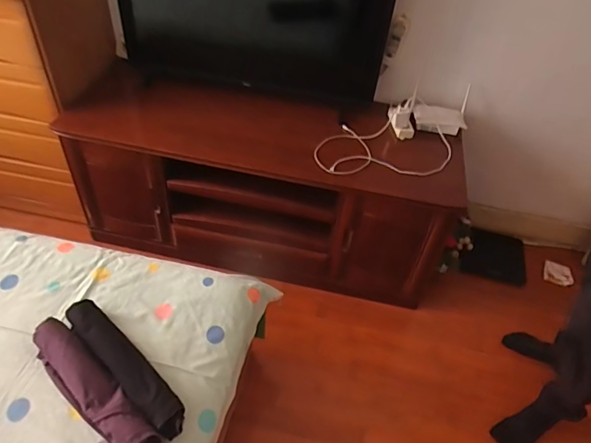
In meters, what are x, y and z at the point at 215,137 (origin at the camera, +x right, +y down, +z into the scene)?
(-0.261, -0.273, 1.484)

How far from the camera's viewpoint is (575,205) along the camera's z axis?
1.835 metres

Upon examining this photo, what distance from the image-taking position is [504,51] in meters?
1.584

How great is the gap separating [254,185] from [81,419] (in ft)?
2.981

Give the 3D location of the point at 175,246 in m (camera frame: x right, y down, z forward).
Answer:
(-0.477, 0.102, 1.808)

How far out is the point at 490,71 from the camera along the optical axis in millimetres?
1620

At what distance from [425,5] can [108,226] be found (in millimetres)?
1414

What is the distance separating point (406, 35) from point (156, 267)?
1.097 meters

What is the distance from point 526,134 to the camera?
175.2 centimetres

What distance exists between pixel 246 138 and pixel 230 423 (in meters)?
0.914

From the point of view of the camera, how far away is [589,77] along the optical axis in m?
1.594

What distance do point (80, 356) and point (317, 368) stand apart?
835mm

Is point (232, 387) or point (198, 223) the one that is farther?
point (198, 223)

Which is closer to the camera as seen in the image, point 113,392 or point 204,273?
point 113,392

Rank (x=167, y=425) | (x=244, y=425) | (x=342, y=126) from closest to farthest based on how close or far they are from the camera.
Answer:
(x=167, y=425) < (x=244, y=425) < (x=342, y=126)

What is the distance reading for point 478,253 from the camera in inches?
74.99

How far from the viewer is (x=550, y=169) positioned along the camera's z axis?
5.899 ft

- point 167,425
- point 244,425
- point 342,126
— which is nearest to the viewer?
point 167,425

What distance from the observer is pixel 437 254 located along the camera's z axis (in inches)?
61.78

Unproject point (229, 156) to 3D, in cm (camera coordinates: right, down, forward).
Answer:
(-22.2, -21.9, 152.1)

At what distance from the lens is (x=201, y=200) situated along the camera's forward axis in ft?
5.407

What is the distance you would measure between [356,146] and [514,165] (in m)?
0.723

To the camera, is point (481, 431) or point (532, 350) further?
point (532, 350)
